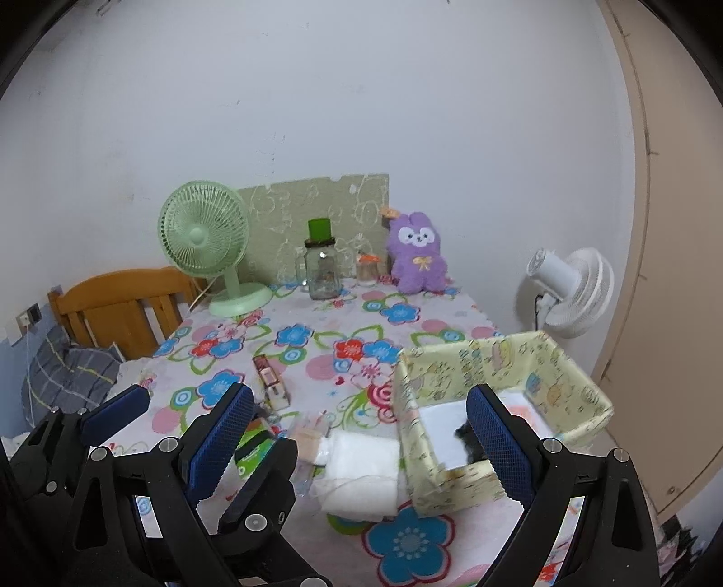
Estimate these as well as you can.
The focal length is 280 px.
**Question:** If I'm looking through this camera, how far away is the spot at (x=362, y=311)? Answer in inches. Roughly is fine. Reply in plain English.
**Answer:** That's 23 in.

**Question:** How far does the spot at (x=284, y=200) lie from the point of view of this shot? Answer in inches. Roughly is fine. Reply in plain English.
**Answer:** 26 in, roughly.

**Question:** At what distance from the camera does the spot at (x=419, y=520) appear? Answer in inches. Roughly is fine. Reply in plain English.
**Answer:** 8 in.

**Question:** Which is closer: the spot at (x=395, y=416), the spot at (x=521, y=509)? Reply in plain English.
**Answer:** Going with the spot at (x=521, y=509).

